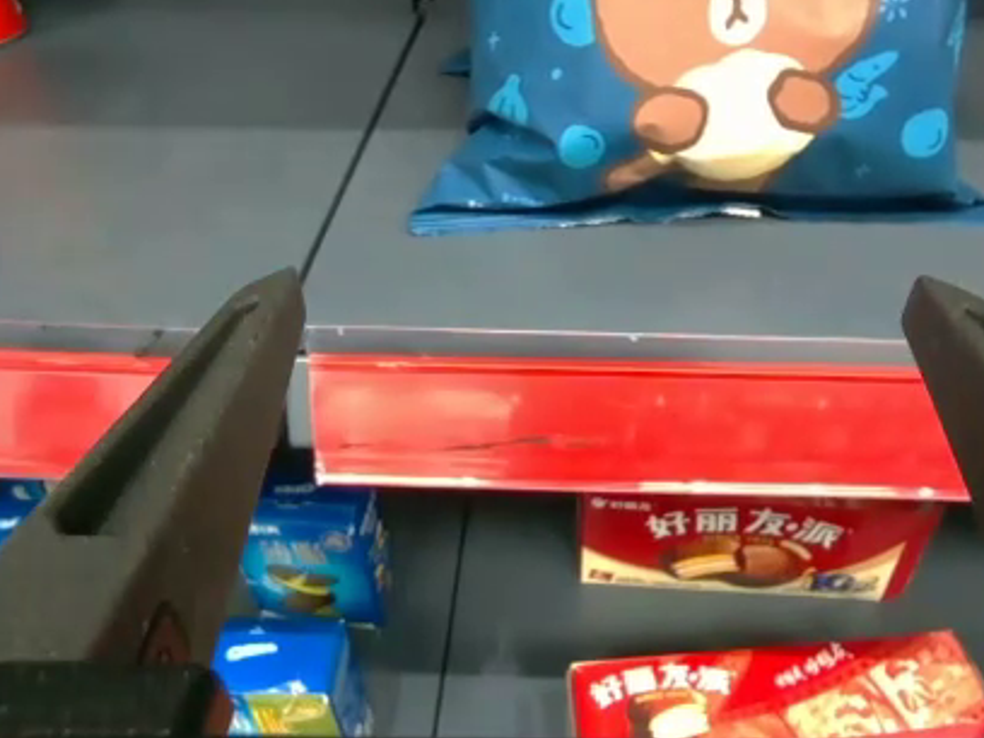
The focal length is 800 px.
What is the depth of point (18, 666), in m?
0.06
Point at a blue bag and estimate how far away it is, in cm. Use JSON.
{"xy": [719, 25], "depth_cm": 26.5}
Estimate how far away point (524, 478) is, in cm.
25.4
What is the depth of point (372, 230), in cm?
28.8
